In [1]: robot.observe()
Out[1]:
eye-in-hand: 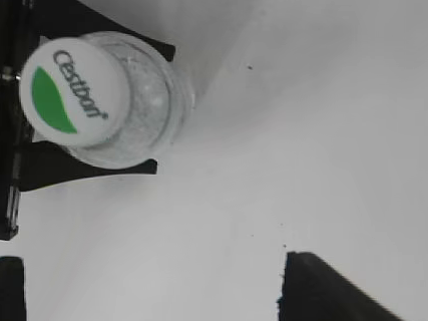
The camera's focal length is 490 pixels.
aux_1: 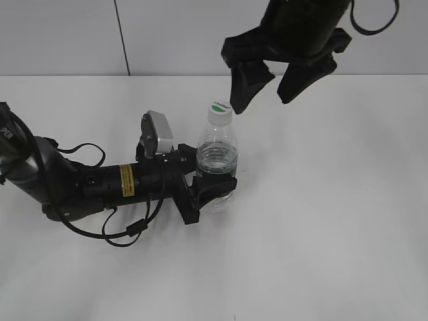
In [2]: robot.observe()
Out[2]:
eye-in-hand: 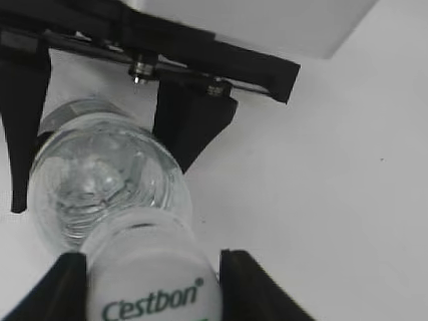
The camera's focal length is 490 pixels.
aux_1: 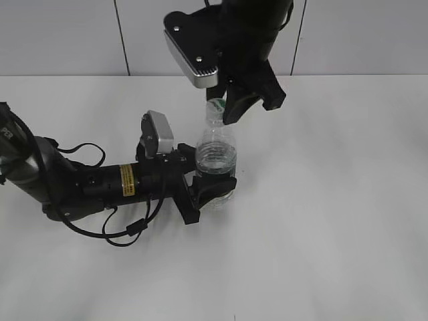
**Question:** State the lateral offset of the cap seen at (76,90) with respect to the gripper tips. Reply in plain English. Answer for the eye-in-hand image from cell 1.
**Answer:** To be in line with the cap seen at (76,90), the fingertips should slide 22 millimetres to the left.

